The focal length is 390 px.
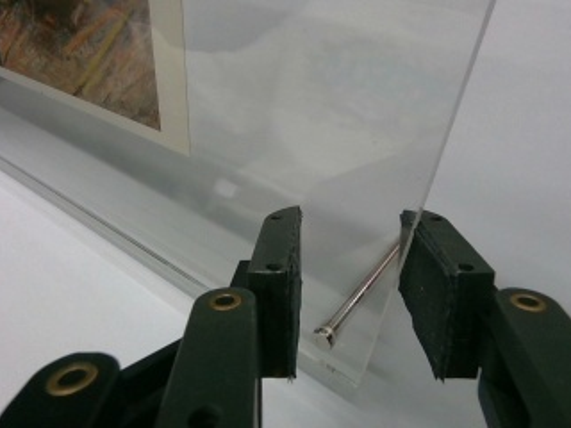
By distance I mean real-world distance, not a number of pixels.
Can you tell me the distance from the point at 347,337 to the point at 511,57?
0.664ft

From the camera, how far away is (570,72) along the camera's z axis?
214 millimetres

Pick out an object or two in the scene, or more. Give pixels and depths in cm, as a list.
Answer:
- pin (357, 296): 15.4 cm

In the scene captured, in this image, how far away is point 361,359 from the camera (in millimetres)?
142

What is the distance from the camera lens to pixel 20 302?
0.174 metres

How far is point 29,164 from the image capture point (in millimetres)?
233

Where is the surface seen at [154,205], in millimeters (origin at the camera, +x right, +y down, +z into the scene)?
(-66, -4, 204)

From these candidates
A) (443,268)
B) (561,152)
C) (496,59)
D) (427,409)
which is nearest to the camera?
(443,268)

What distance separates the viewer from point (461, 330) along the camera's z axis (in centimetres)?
7.5

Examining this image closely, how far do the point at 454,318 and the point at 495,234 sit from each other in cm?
10.6

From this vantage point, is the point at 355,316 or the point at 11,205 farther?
the point at 11,205

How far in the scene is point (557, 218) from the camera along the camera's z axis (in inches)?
6.35

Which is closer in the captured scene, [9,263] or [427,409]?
[427,409]

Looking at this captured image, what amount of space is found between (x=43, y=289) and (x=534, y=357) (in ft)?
0.612

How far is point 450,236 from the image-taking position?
8.8 cm

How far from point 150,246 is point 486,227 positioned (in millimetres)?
153

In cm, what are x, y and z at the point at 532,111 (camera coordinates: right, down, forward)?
(13.5, -5.6, 20.0)

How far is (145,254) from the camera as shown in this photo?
18.3 centimetres
